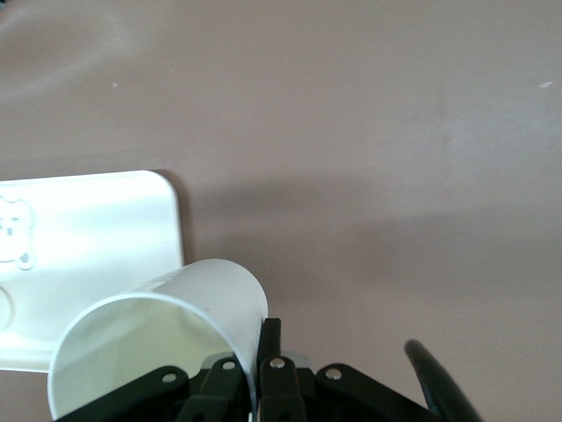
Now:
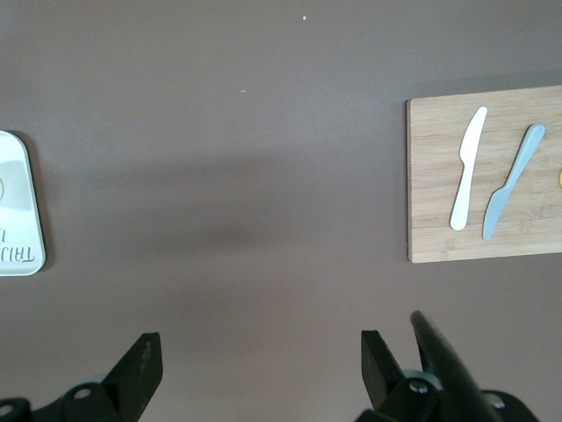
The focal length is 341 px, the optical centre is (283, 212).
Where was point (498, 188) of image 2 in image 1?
out of view
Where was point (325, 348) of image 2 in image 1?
out of view
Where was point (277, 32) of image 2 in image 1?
out of view
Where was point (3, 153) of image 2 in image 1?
[145, 202]
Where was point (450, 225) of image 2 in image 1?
out of view
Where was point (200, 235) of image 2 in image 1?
[444, 333]
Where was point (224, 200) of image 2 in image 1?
[493, 276]
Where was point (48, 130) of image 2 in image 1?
[206, 166]
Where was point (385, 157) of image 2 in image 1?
out of view
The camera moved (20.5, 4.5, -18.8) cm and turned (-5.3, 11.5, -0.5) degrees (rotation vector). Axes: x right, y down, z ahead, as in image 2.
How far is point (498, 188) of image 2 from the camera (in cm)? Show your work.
In image 1: out of view, so can't triangulate
Estimated depth ≈ 48.4 cm
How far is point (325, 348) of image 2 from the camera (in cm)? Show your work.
In image 1: out of view, so can't triangulate
Estimated depth ≈ 55.3 cm
